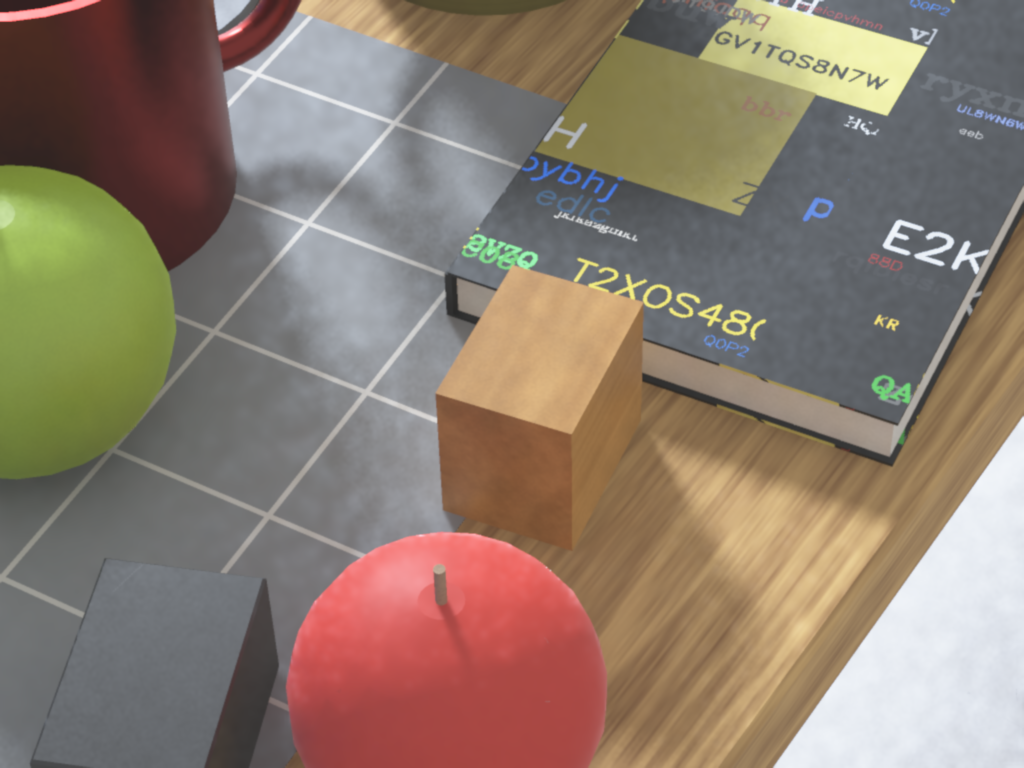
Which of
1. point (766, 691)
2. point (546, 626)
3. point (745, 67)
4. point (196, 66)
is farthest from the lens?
point (745, 67)

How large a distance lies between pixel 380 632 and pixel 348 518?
10.1 cm

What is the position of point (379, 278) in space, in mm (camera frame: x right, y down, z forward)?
(-35, -28, 667)

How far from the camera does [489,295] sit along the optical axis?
64.7cm

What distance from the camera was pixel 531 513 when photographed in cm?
59.9

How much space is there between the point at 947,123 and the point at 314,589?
217 mm

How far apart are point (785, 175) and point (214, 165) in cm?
14.9

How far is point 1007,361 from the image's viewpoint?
642 millimetres

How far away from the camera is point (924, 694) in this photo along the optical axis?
1421 millimetres

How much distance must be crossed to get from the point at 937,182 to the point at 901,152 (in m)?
0.014

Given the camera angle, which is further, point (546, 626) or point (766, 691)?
point (766, 691)

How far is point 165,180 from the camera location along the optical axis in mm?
649

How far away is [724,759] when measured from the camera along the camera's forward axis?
1.844ft

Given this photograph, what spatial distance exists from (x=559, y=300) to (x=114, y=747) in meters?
0.152

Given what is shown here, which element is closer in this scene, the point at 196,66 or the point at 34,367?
the point at 34,367

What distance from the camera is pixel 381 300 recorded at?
2.169 feet

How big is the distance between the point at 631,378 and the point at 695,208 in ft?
0.225

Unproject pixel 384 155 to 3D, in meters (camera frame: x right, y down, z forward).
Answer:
(-0.035, -0.063, 0.699)

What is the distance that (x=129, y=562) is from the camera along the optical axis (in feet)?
1.839

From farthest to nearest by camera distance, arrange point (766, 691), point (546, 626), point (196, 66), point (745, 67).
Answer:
point (745, 67) > point (196, 66) > point (766, 691) > point (546, 626)

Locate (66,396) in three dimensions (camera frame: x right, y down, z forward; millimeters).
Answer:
(-102, 3, 581)

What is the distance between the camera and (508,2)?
0.737m

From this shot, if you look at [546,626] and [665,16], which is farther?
[665,16]
